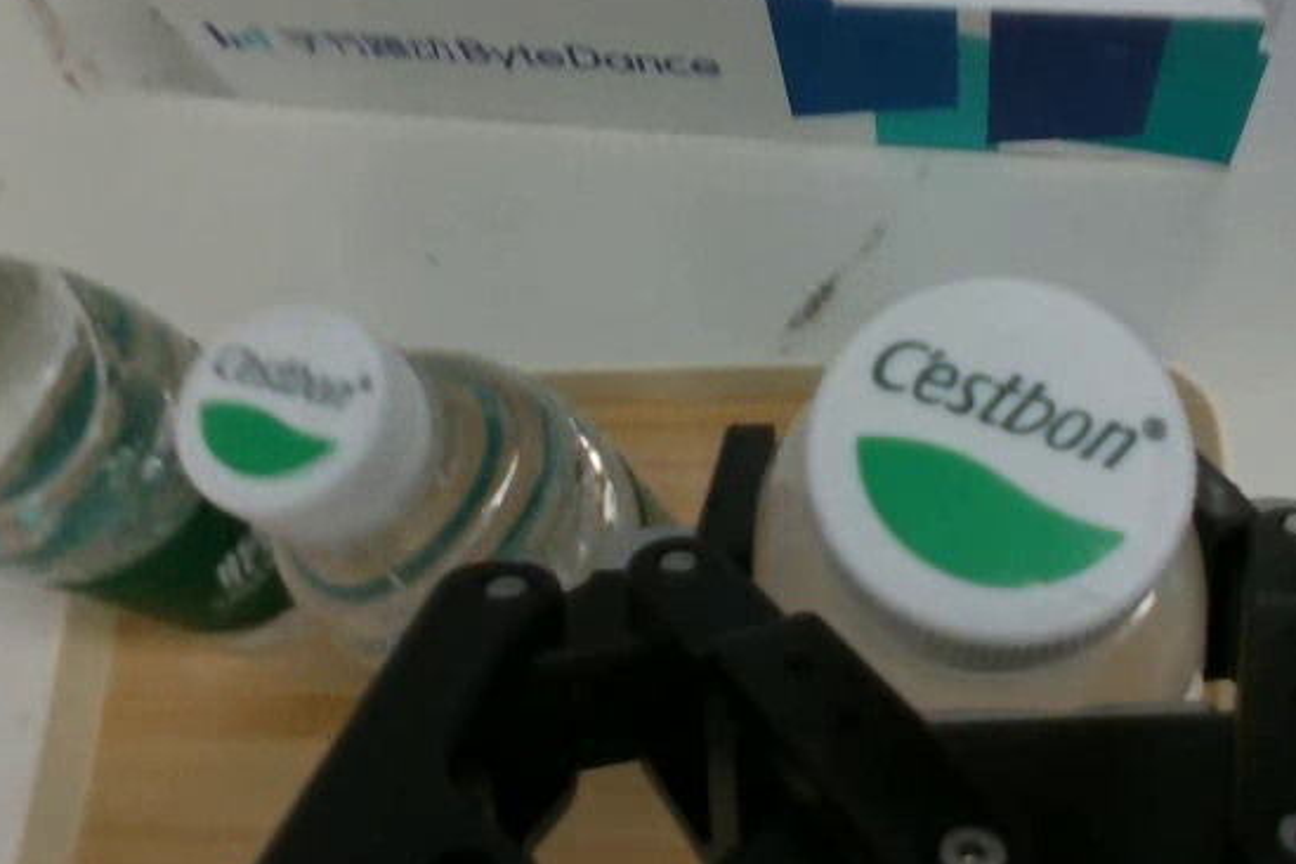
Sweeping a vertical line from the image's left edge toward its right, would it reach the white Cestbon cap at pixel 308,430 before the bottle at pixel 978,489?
yes
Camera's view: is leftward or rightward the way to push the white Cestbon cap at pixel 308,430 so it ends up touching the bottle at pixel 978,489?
rightward
